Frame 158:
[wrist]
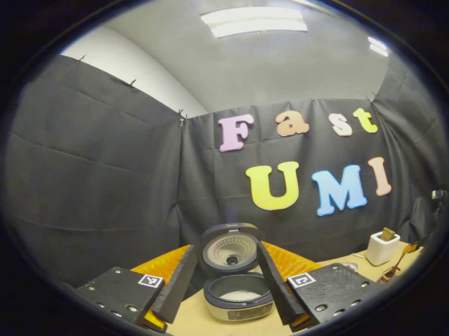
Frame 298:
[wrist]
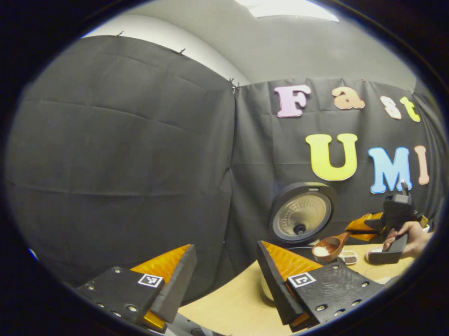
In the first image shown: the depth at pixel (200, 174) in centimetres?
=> About 111.7 centimeters
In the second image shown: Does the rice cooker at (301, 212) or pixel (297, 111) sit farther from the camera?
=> Pixel (297, 111)
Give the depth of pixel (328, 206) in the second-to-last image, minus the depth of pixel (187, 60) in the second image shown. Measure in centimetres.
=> -11.1 centimeters
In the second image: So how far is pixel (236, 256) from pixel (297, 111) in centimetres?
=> About 134.7 centimeters
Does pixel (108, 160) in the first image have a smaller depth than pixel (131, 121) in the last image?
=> No
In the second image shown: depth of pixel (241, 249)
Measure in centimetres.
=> About 98.1 centimeters
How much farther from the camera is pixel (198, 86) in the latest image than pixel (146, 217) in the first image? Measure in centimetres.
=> 12.0 centimeters
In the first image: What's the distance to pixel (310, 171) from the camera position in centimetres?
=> About 83.7 centimeters
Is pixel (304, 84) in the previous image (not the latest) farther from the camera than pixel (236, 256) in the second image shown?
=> Yes
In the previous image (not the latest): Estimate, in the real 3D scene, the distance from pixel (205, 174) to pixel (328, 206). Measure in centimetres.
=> About 87.8 centimeters
